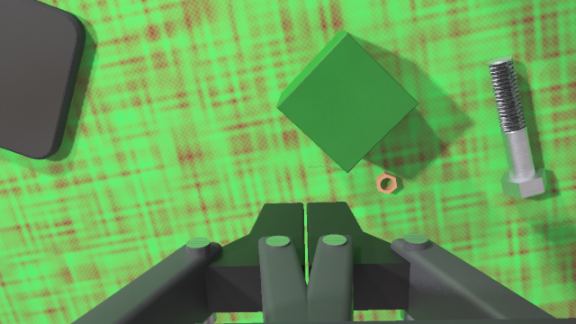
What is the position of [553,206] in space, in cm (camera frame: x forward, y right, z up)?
(26.3, 13.9, -2.3)

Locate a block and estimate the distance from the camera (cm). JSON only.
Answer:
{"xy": [345, 101], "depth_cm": 21.0}

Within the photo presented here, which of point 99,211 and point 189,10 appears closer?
point 189,10

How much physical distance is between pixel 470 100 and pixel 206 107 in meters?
0.132

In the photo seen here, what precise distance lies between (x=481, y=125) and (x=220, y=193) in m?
0.139

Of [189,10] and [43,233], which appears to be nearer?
[189,10]

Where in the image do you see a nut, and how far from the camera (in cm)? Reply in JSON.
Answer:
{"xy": [389, 188], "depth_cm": 26.1}

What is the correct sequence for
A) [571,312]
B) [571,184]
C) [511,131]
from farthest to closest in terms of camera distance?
1. [571,312]
2. [571,184]
3. [511,131]

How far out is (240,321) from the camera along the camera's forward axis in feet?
0.952

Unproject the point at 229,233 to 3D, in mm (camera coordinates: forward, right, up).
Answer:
(275, -32, -39)

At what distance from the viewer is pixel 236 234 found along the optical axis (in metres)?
0.275

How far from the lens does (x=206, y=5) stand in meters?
0.242

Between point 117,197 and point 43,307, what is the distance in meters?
0.085

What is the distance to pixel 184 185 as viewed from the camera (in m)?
0.268

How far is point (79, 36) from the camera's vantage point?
0.793 ft

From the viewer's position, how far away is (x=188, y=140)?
261 millimetres

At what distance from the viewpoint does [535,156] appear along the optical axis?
0.256 m

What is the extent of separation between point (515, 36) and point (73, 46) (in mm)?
212

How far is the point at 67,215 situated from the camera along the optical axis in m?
0.276

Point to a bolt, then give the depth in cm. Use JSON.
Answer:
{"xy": [514, 133], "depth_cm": 23.9}
